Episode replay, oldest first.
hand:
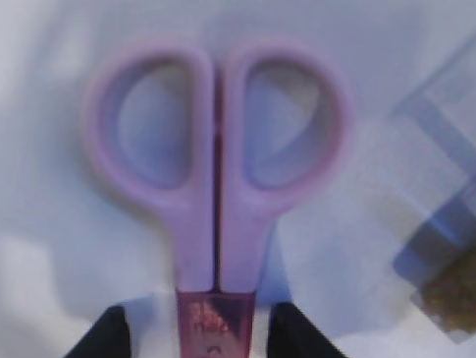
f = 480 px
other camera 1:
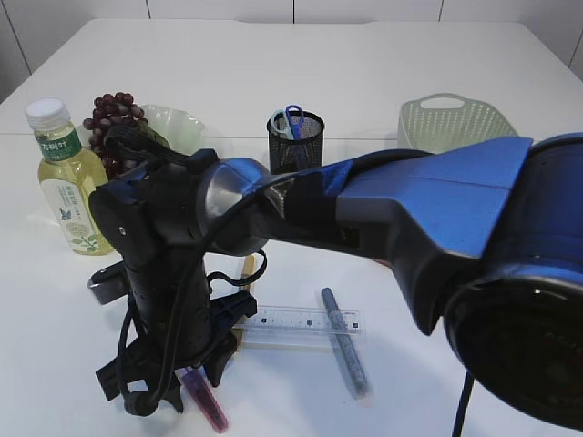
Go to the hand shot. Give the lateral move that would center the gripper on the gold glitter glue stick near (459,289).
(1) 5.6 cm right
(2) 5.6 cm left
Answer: 1
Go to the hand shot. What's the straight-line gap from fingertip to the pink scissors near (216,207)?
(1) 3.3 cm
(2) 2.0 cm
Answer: 1
